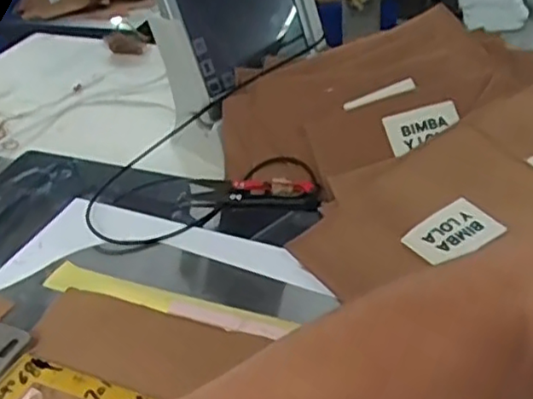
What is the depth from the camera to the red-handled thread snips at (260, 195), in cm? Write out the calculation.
Opposite edges: (187, 193), (319, 194)
Physical span across the view ≈ 10.5 cm
Span in the image = √((319 - 187)² + (194 - 193)²) = 132 px
Focal length ≈ 650 px
Depth = focal length · physical span / span in the image = 650 · 10.5 / 132 = 51.7 cm
